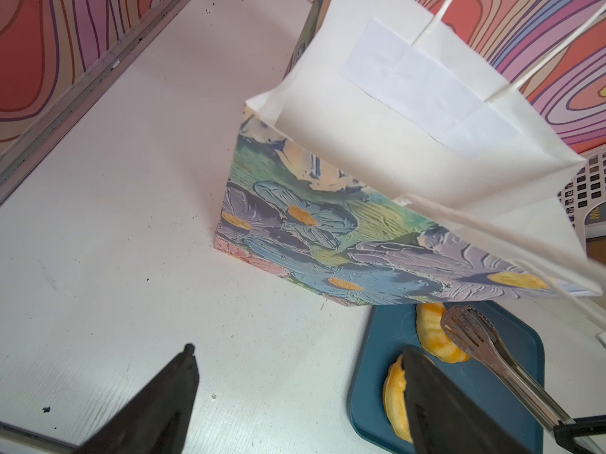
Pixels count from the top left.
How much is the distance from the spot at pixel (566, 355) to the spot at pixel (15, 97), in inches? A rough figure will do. 39 inches
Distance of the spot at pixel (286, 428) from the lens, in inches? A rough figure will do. 12 inches
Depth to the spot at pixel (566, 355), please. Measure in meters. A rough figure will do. 0.54 meters
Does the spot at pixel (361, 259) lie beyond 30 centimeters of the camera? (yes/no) no
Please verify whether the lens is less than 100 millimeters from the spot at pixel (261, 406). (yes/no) no
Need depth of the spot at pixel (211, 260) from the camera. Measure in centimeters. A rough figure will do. 32 centimeters
